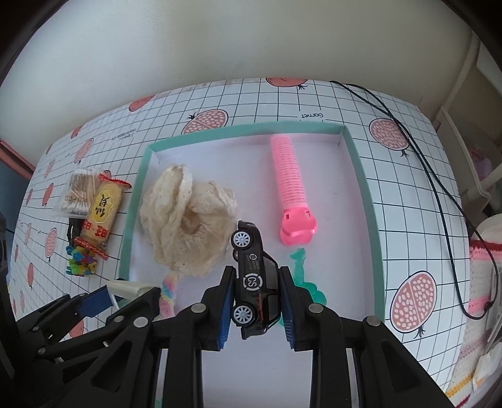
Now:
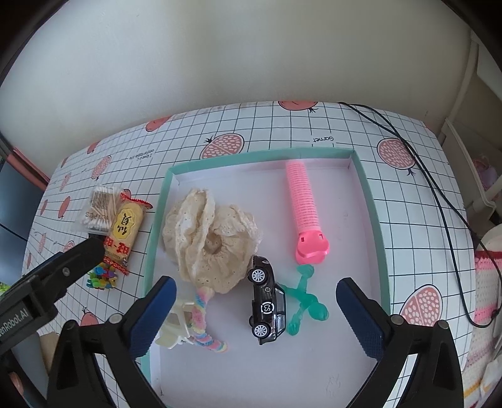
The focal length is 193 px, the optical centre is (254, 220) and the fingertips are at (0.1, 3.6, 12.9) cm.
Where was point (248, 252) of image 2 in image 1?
[228, 232]
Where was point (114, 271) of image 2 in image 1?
[93, 256]
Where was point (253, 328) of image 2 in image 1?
[232, 311]
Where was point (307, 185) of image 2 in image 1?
[294, 160]
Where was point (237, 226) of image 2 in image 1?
[215, 203]
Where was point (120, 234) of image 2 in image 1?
[98, 216]
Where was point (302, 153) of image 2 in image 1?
[289, 127]
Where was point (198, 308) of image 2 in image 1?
[165, 300]
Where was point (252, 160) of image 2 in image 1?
[235, 134]
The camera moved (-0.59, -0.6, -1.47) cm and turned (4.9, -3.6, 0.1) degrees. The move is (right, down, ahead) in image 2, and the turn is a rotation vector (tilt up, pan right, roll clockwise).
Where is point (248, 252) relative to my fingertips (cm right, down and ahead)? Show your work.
Match in image 1: (228, 232)
Lens distortion: small
With the camera's turn undone = (228, 232) rotated by (-4.9, 3.6, -0.1) degrees = (240, 249)
Parallax in x = 240 - 248 = -8 px, too small to triangulate
Estimated depth ≈ 16.0 cm
Right of the camera = (x - centre x) · depth / focal length = (248 - 254) · 16.0 / 193 = -0.5 cm
Down from the camera = (y - centre y) · depth / focal length = (252 - 220) · 16.0 / 193 = 2.7 cm
From the fingertips = (right, down, depth) - fingertips = (-0.5, 2.7, 16.0) - (0.1, 3.6, 12.9) = (-0.6, -0.9, 3.1) cm
If I closed now, would that point be between the fingertips? no
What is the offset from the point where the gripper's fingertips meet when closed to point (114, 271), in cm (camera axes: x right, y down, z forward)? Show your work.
Match in image 1: (93, 256)
Lens distortion: too large to triangulate
Estimated depth ≈ 21.0 cm
Right of the camera ≈ -19.6 cm
Down from the camera ≈ 7.0 cm
From the fingertips = (right, down, depth) - fingertips = (-19.6, 7.0, 21.0) - (0.1, 3.6, 12.9) = (-19.7, 3.4, 8.1) cm
If I closed now, would that point be between the fingertips? no
